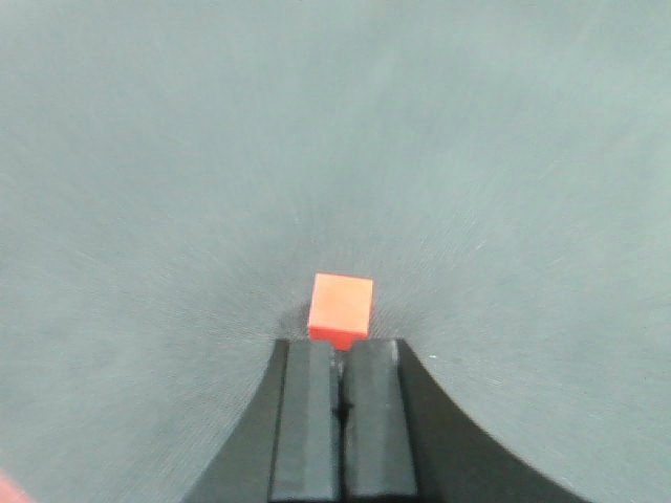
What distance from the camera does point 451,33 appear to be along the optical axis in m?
0.49

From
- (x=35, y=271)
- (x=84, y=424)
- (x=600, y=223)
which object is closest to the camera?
(x=84, y=424)

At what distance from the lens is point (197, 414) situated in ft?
0.98

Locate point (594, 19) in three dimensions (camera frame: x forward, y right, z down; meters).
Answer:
(0.511, 0.252, -0.210)

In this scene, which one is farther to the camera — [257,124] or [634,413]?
[257,124]

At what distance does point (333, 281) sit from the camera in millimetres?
314

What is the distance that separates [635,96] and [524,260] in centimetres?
21.1

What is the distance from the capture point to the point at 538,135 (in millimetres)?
429

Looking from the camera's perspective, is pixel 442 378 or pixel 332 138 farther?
pixel 332 138

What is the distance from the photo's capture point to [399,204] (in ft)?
1.26

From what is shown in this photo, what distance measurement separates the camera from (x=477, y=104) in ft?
1.46

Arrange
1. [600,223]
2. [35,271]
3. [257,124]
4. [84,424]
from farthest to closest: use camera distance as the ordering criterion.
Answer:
1. [257,124]
2. [600,223]
3. [35,271]
4. [84,424]

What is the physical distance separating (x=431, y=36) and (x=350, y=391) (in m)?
0.45

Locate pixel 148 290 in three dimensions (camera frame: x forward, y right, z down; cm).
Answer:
(34.0, -12.3, 3.7)

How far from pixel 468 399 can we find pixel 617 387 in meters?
0.09

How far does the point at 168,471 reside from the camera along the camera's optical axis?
0.28 meters

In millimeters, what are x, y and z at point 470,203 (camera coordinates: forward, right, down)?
(389, 100, -23)

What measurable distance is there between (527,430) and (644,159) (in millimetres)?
248

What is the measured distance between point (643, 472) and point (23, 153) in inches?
18.31

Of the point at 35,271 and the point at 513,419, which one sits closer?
the point at 513,419

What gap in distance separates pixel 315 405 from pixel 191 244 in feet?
0.93

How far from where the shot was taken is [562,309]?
34.5 centimetres

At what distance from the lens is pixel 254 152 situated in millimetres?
407
